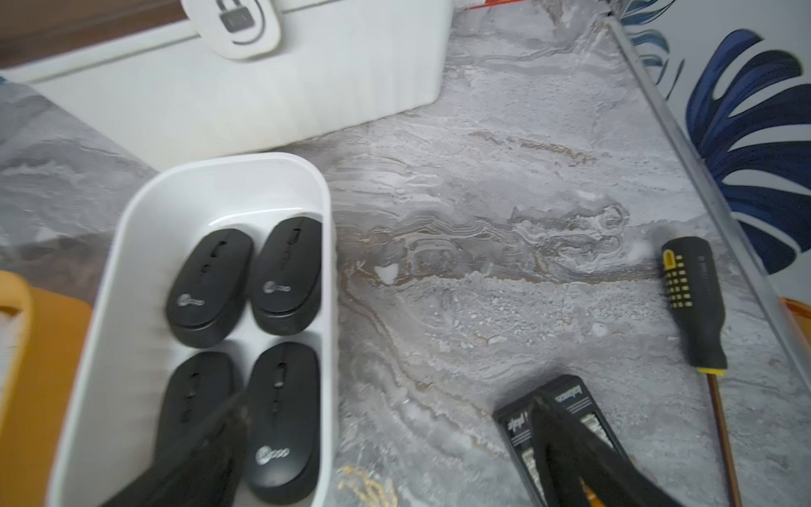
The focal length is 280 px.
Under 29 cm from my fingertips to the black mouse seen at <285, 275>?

yes

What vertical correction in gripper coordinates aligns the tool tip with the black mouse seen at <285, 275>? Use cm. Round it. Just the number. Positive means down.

3

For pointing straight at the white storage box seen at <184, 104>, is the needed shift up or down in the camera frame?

up

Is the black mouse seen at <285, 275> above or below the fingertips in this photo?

above

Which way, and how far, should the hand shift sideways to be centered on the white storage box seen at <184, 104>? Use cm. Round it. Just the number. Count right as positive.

-17

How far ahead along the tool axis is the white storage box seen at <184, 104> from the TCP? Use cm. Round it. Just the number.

19

